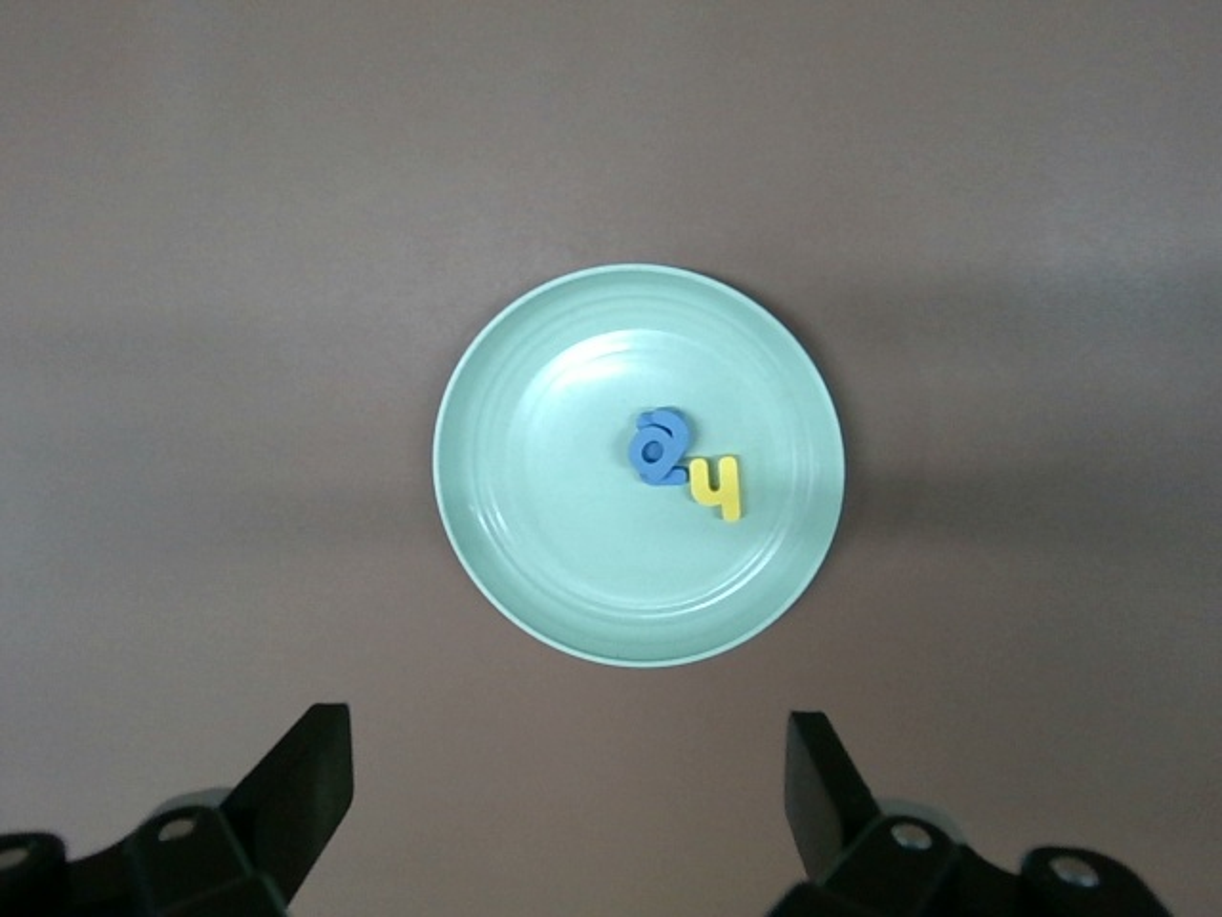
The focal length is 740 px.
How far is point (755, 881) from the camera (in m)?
0.424
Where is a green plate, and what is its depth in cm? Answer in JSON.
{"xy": [608, 564], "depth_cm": 38.8}
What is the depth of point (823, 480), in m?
0.349
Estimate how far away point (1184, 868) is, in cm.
38.7
